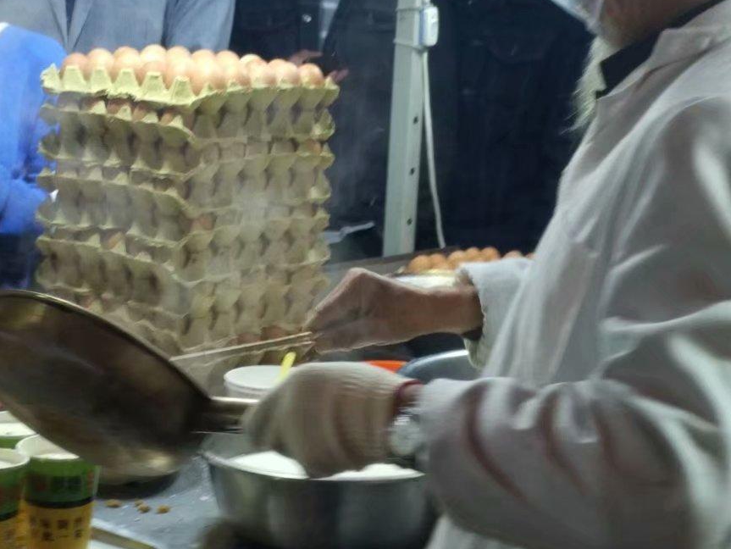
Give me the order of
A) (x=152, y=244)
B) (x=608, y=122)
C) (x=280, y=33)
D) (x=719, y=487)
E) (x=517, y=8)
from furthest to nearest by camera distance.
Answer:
(x=517, y=8), (x=280, y=33), (x=152, y=244), (x=608, y=122), (x=719, y=487)

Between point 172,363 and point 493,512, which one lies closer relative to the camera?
point 493,512

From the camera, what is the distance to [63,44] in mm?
2352

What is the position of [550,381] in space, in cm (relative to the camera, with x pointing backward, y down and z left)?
(-124, 11, -18)

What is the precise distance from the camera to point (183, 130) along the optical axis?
2.06m

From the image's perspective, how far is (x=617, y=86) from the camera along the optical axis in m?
1.30

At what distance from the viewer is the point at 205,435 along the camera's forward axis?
52.0 inches

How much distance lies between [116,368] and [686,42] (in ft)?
2.18

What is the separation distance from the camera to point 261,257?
231 centimetres

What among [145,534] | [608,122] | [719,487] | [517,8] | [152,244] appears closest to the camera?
[719,487]

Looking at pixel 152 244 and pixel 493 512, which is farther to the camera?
pixel 152 244

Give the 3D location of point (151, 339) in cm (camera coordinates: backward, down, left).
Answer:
(-216, 11, 38)

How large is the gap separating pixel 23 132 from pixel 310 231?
1.89ft

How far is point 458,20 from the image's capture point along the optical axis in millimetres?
3372

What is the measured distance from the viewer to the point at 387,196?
126 inches

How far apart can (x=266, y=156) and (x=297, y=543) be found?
2.63 feet

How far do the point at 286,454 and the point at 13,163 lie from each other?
1.28 meters

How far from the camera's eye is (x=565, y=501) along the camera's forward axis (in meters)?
1.05

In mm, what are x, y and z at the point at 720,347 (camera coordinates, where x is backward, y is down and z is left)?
(-1030, 60, -292)

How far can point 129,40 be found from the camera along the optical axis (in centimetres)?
246

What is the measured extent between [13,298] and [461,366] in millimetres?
1104

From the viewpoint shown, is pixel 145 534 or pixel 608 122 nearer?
pixel 608 122

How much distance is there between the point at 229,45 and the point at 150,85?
646mm
